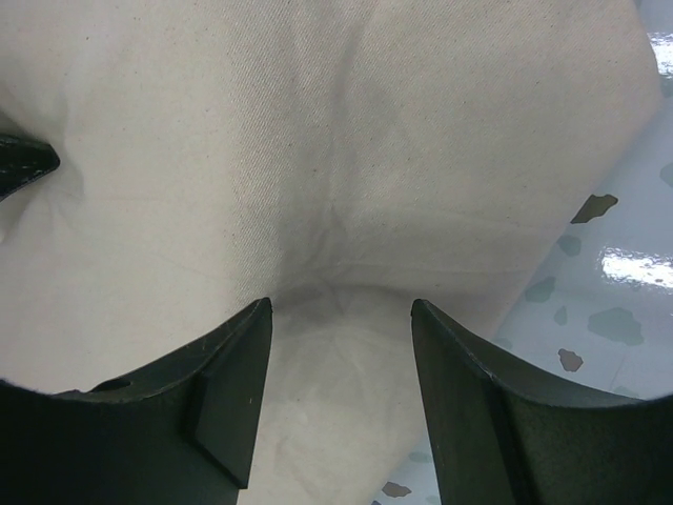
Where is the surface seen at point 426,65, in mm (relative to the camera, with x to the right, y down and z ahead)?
(28, -66, 141)

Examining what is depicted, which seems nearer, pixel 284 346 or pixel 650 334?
pixel 650 334

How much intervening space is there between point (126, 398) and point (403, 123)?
125 mm

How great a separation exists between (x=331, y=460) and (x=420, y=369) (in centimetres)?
10.9

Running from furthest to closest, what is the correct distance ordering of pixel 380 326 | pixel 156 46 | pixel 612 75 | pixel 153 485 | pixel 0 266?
pixel 0 266, pixel 380 326, pixel 156 46, pixel 612 75, pixel 153 485

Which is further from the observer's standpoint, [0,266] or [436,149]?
[0,266]

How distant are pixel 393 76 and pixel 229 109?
6.1cm

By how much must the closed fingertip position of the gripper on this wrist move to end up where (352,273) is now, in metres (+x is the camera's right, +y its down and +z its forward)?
(0.005, -0.012, 0.026)

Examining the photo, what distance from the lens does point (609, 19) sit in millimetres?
127

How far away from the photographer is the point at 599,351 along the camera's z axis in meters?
0.166

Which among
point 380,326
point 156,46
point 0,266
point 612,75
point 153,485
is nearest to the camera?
point 153,485

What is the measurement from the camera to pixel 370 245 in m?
0.168

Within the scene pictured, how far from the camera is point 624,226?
14.9cm

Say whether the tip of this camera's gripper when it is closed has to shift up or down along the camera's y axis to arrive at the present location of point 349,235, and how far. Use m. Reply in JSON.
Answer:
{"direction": "up", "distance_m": 0.028}

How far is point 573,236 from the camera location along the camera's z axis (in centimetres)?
15.7

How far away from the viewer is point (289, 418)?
0.686ft

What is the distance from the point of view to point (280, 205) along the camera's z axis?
162 millimetres

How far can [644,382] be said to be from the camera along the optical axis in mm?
163

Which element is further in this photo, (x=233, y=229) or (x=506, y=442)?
(x=233, y=229)

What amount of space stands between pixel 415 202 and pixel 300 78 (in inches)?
2.40

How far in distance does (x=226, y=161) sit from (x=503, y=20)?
10.8 centimetres

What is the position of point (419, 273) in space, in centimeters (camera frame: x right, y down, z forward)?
(3.0, 0.6, 16.9)

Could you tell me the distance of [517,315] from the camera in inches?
6.94

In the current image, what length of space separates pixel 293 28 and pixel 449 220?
0.284ft

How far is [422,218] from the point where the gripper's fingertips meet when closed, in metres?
0.046

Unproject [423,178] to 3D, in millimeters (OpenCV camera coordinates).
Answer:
(29, -30, 154)

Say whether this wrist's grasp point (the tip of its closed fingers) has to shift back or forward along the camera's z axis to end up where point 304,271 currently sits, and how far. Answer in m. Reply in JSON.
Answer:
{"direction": "forward", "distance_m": 0.027}
